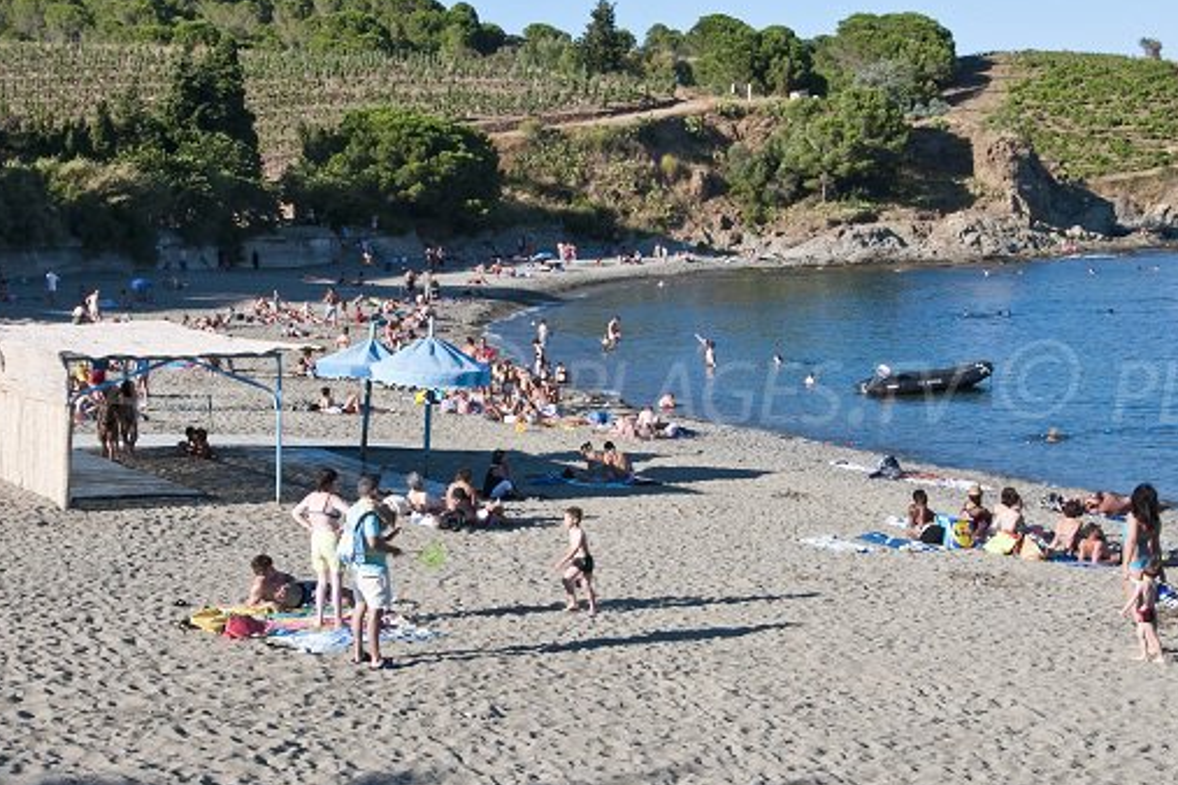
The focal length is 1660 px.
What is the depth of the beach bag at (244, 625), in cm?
1118.8
